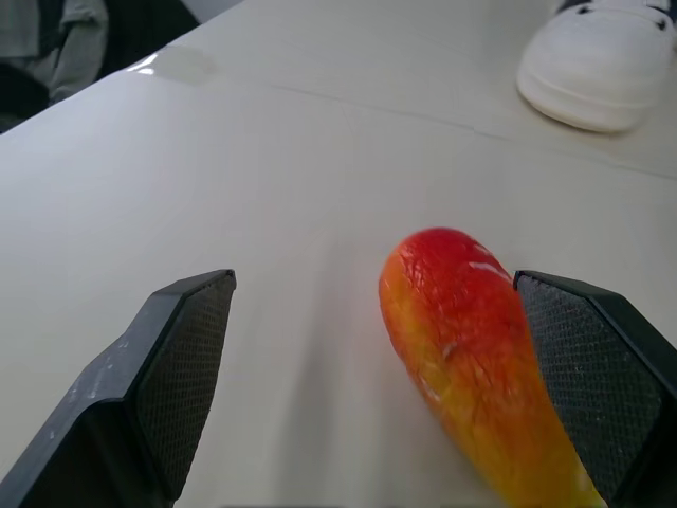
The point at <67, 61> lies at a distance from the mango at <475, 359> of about 728 mm.
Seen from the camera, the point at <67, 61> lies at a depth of 609 mm.
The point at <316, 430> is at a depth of 147 mm.
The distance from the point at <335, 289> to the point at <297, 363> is 42 mm.
